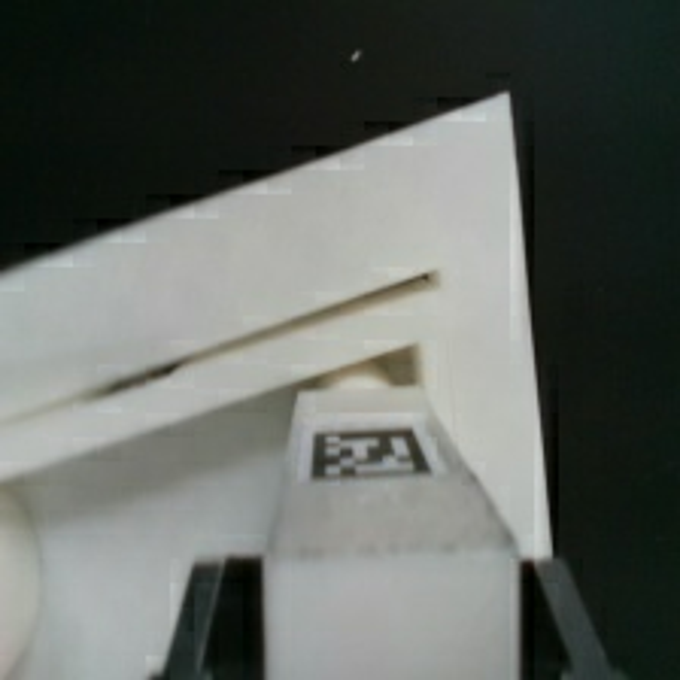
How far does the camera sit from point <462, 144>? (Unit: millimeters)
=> 116 millimeters from the camera.
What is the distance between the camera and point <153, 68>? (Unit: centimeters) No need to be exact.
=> Somewhere near 15 centimeters.
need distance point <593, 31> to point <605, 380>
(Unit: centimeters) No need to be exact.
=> It's about 6 centimeters.
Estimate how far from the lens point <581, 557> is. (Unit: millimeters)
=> Depth: 149 millimeters.
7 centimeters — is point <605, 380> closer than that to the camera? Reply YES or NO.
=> NO
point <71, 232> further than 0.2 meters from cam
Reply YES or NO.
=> NO
